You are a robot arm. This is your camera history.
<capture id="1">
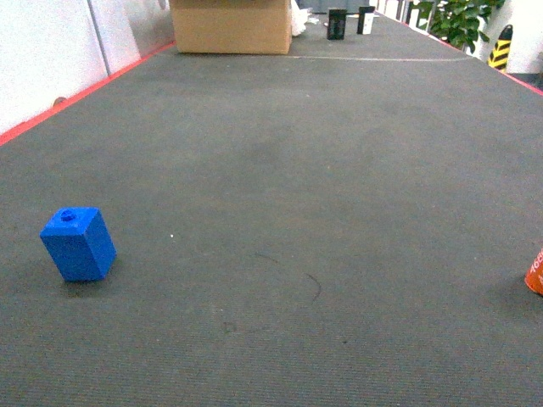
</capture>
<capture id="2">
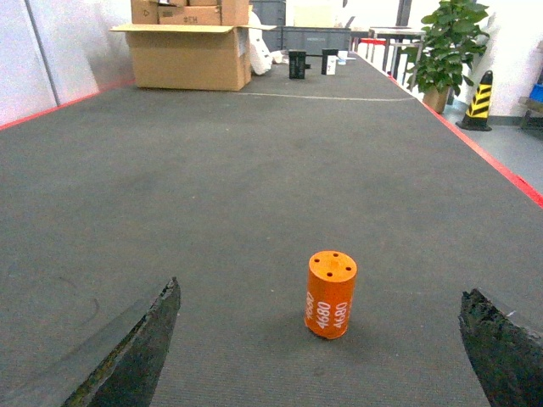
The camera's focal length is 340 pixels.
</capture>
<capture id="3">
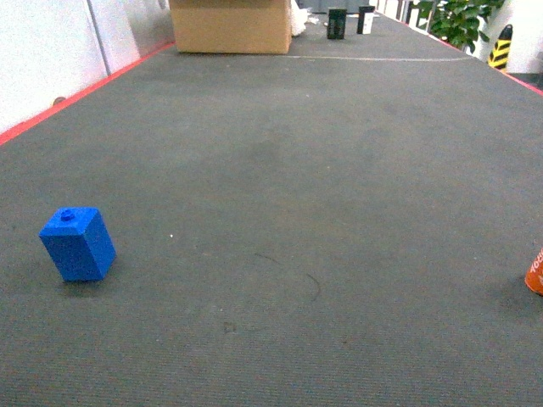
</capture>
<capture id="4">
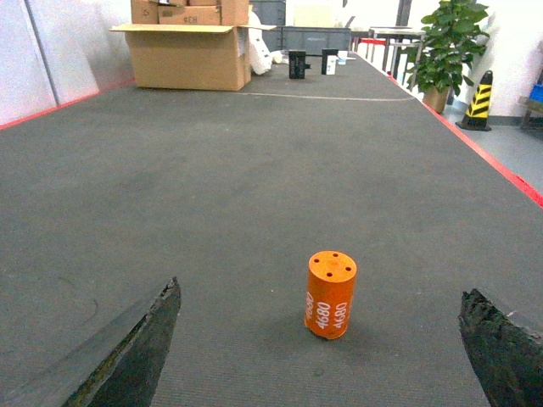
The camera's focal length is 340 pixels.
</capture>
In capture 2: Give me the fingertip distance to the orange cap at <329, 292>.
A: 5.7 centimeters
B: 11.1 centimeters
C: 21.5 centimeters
C: 21.5 centimeters
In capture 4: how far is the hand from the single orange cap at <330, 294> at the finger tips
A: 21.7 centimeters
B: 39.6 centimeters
A: 21.7 centimeters
